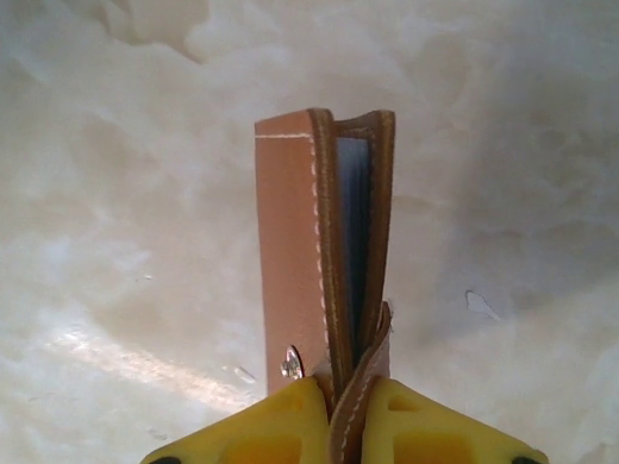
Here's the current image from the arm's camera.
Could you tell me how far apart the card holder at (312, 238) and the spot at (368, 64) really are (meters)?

Approximately 0.106m.

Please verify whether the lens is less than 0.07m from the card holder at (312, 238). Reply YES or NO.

NO.

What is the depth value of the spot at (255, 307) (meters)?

It's roughly 0.178m from the lens.

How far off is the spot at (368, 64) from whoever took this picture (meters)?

The spot at (368, 64) sits about 0.170m away.

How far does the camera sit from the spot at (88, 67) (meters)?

Approximately 0.176m.

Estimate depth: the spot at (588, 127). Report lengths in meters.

Looks like 0.166m.

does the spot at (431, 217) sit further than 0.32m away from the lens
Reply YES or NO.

NO.

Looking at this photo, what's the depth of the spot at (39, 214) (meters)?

That's 0.181m.

